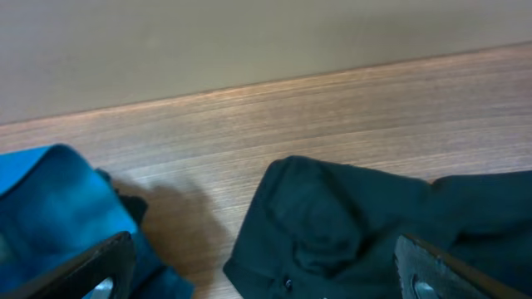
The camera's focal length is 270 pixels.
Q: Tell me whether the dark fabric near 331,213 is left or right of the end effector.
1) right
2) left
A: 1) right
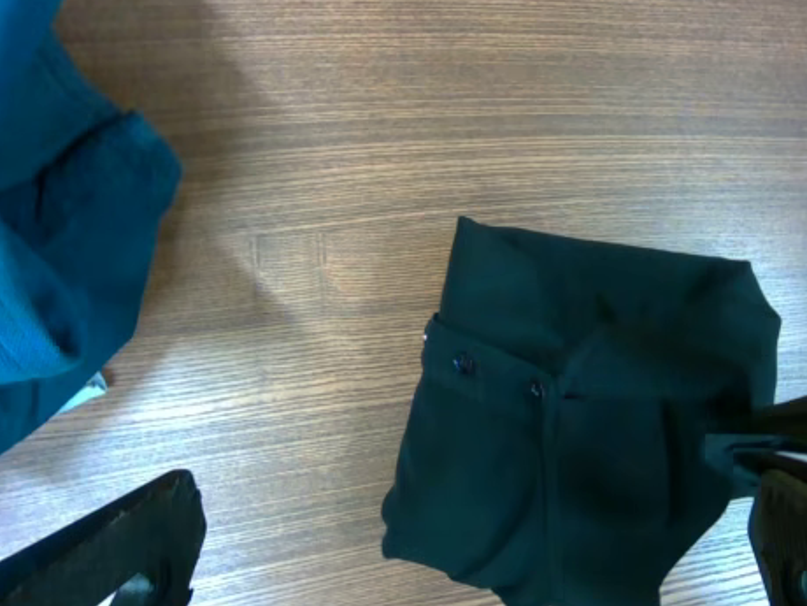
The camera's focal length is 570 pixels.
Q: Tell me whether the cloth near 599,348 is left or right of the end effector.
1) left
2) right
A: 2) right
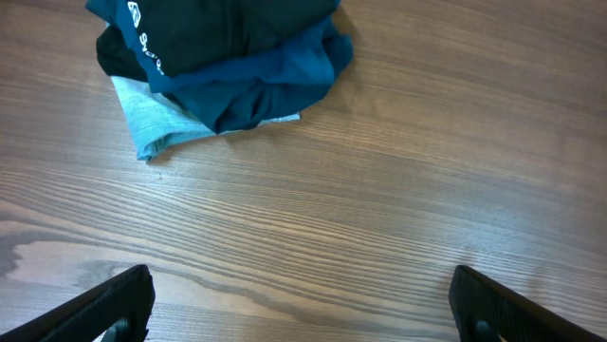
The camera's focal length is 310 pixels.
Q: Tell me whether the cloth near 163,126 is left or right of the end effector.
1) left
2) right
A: 1) left
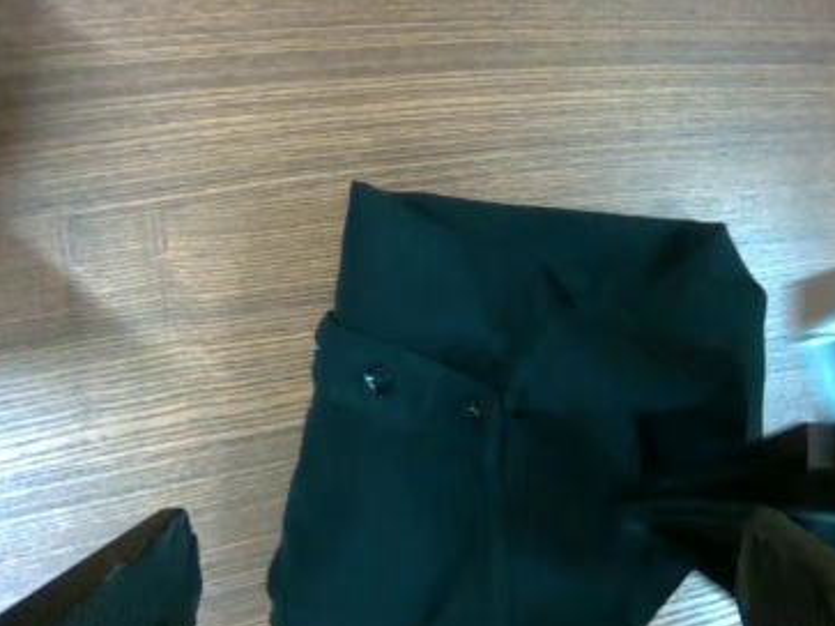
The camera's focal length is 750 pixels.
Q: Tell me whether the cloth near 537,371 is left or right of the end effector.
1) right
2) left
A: 1) right
